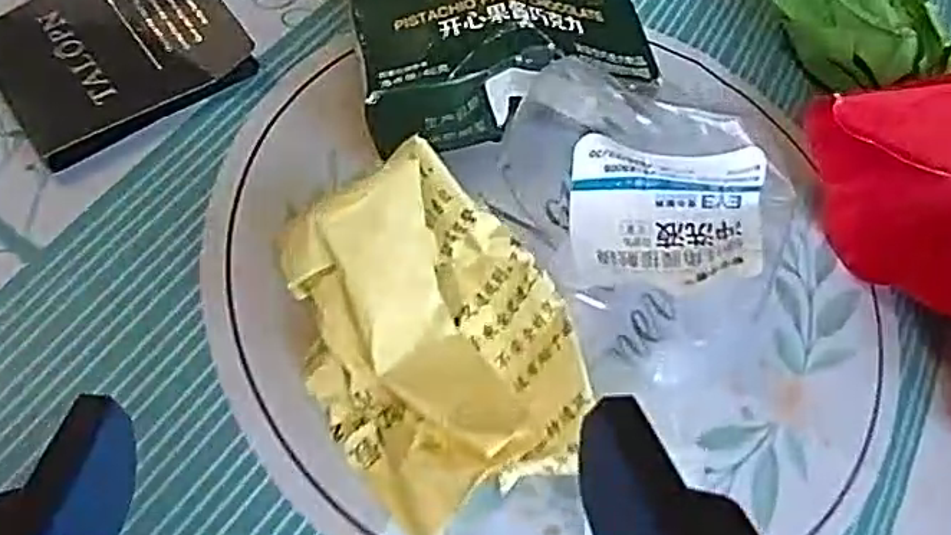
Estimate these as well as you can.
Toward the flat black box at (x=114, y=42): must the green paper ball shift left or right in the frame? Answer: left
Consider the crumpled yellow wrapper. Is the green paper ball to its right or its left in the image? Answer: right
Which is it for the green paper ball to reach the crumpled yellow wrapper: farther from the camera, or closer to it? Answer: closer
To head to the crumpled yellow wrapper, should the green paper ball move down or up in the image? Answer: down
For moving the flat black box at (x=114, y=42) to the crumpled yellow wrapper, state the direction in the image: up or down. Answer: down
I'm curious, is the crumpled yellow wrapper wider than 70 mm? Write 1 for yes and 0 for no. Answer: 0
